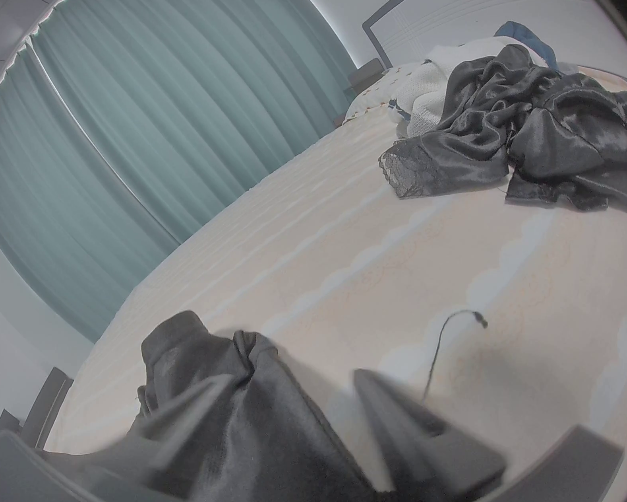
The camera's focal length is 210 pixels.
Input: is the camera less than 50 centimeters away from the spot at <172, 141>
Reply YES or NO.
Output: NO
Input: Tell me how far it is between the spot at <172, 141> and the spot at <208, 208>. (in cm)
Output: 49.6 centimeters
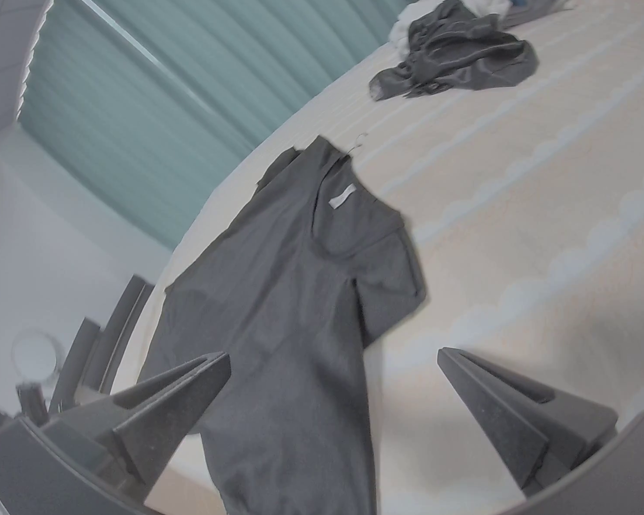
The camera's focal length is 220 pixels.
Input: is the camera less than 210 centimeters away from the spot at <256, 107>
Reply YES or NO.
Output: YES
Input: Tell me how far it is between the spot at <256, 107> and the spot at <352, 241>. (in cm)
Output: 166.0 centimeters
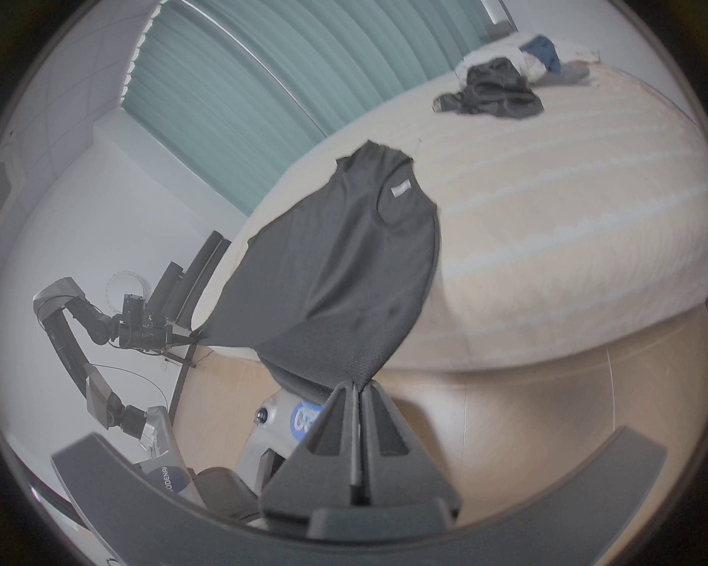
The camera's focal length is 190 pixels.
Input: is the camera less than 53 centimeters away from the spot at <306, 220>
Reply YES or NO.
Output: YES
Input: Tell me how far it is between the spot at <505, 394> and the spot at <252, 338>. (in cm)
Output: 55.5 centimeters
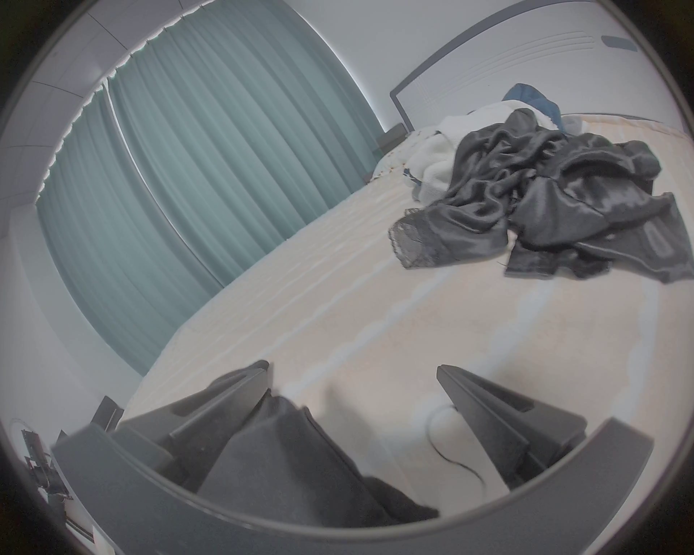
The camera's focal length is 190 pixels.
Input: is the camera less than 200 centimeters away from the spot at <310, 194>
Reply YES or NO.
Output: YES
Input: Tell me how far it is between the spot at <320, 145> and the spot at <468, 263>. (in cm)
Output: 141.4 centimeters
